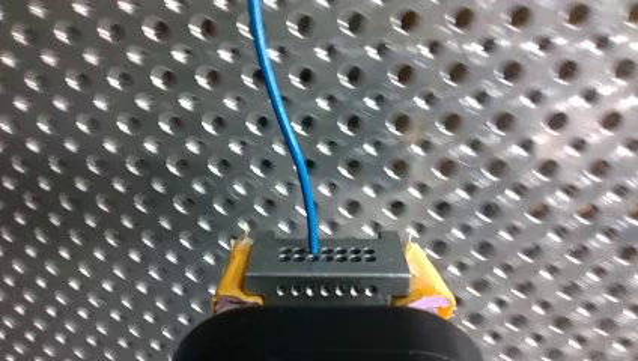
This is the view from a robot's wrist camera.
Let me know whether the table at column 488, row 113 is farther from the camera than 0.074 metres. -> yes
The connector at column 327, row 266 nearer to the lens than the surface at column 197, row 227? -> yes
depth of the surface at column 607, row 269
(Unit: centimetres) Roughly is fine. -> 20 centimetres, roughly.
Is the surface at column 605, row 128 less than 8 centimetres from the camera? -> no
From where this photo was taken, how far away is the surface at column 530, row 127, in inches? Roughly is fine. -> Roughly 7 inches.
